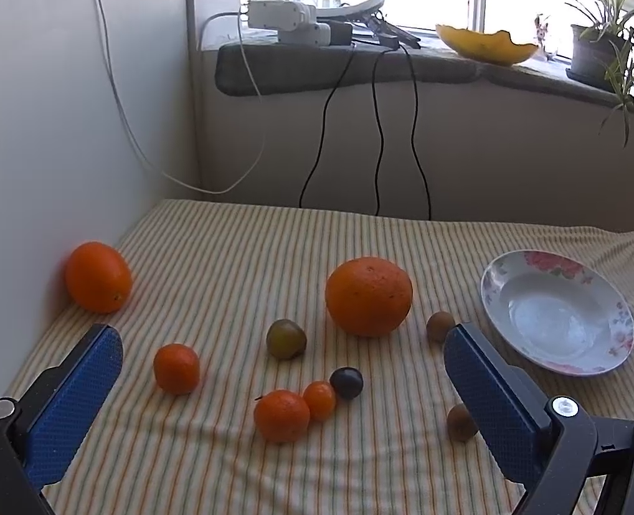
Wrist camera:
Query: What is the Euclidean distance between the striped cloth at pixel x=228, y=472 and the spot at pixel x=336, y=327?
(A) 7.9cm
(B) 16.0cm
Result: (B)
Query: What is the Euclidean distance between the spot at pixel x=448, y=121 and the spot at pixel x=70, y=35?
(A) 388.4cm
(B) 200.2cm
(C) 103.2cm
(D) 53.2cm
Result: (D)
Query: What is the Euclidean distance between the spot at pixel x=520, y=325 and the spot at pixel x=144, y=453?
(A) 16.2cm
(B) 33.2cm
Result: (B)
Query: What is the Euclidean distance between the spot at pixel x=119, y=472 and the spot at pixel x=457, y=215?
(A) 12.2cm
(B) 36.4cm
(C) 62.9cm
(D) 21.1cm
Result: (C)
